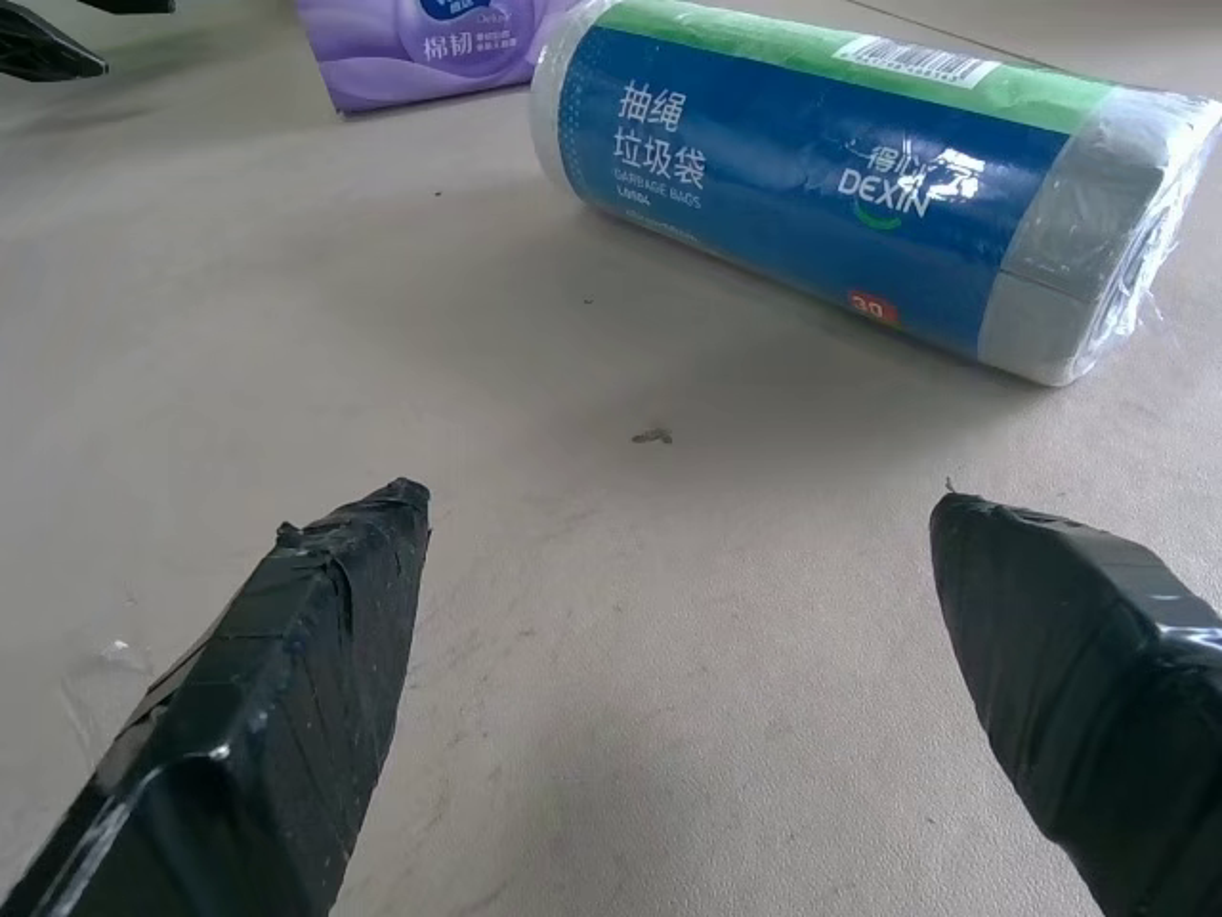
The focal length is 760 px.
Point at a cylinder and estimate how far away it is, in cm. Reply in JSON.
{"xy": [860, 182], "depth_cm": 15.6}
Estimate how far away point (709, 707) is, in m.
0.126
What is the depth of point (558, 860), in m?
0.112
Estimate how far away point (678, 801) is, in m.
0.116
